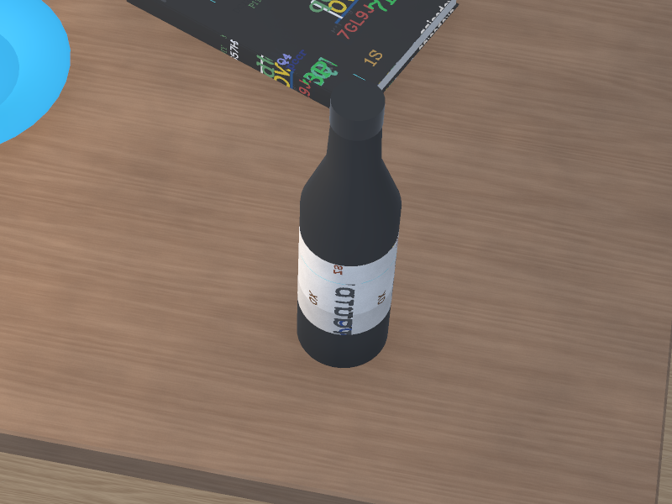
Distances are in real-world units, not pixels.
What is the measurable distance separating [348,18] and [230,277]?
235 mm

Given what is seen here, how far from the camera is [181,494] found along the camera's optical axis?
77.64 inches

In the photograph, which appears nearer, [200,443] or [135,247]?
[200,443]

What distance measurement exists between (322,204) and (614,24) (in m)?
0.40

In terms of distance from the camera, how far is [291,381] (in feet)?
3.56

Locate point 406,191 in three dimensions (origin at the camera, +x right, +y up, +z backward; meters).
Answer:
(0.049, 0.042, -1.177)

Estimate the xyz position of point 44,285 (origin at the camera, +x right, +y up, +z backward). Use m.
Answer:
(-0.194, -0.022, -1.122)

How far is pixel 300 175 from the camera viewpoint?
1182 mm

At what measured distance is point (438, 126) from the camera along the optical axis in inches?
47.71

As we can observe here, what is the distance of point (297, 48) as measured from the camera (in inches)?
48.28

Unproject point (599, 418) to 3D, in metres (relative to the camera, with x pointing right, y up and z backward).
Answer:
(0.168, -0.106, -1.077)

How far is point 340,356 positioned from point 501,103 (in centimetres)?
25.5

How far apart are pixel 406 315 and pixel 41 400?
0.797 feet

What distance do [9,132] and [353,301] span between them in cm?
30.2

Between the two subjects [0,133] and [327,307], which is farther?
[0,133]

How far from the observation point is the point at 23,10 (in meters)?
1.25

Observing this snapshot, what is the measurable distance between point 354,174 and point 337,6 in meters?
0.33

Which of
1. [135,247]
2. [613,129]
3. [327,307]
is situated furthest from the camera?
[613,129]

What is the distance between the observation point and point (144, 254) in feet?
3.74

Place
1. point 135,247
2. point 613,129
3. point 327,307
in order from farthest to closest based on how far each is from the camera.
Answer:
point 613,129
point 135,247
point 327,307

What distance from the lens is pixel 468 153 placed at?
3.932ft

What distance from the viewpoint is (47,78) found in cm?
120.9
